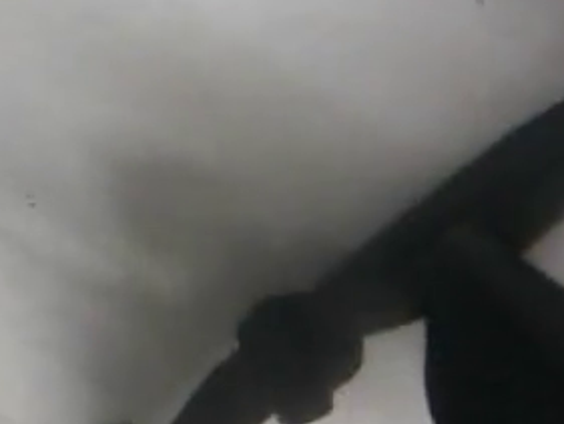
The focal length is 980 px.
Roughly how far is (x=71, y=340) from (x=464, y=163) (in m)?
0.069

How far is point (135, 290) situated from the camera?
15.6 cm

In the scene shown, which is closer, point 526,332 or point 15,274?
point 526,332

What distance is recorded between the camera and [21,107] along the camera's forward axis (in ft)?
0.481

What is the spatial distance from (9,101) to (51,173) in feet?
0.042

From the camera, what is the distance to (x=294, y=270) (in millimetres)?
150

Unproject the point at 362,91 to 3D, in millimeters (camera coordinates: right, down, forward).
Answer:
(11, -17, 138)

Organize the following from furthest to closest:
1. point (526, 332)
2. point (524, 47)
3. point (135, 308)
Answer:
point (135, 308), point (524, 47), point (526, 332)

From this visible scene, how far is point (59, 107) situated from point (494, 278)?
0.072 m

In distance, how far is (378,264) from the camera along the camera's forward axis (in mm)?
146

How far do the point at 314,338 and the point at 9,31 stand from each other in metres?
0.064

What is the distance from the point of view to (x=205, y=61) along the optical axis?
13.9 cm

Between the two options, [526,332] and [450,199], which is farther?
[450,199]

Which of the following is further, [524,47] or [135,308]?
[135,308]

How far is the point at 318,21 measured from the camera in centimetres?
13.5

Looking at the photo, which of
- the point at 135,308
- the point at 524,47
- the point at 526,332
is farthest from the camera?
the point at 135,308

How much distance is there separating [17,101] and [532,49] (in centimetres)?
7.4

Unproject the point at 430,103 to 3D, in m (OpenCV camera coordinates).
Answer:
(0.020, -0.015, 0.137)

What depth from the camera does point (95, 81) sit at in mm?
143

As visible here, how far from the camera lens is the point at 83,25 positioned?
140 mm

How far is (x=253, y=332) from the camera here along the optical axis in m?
0.154

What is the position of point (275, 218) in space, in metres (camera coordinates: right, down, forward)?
(-0.001, 0.001, 0.147)
